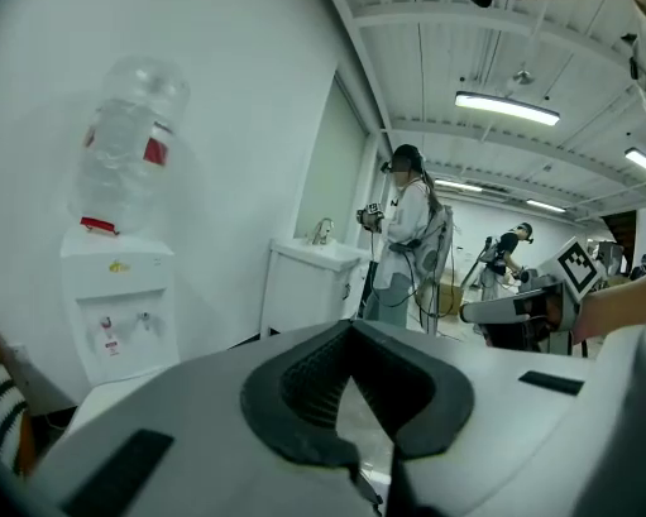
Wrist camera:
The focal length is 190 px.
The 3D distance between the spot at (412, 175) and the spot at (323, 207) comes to 121 cm.
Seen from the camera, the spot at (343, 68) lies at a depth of 135 cm.
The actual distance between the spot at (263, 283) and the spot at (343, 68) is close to 215 cm.
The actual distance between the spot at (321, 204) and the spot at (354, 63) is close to 163 cm.
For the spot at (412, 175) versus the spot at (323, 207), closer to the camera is the spot at (412, 175).
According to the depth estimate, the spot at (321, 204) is 205 cm from the camera.
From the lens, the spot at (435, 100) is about 170 cm away.
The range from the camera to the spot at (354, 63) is 138 cm.
